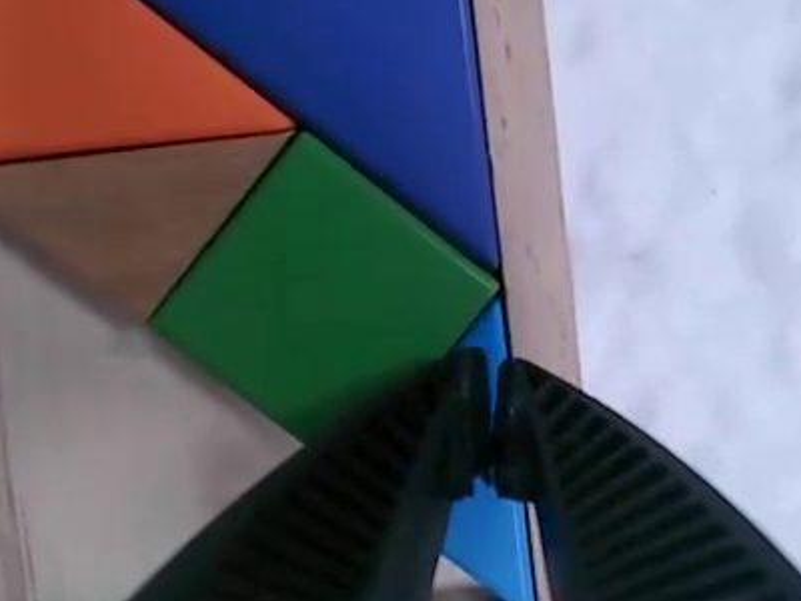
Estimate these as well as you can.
the green square width (real) (inches): 1.3
direct distance the square wooden tray seen at (507, 9)–the dark blue triangle seen at (351, 51) (inches): 0.9
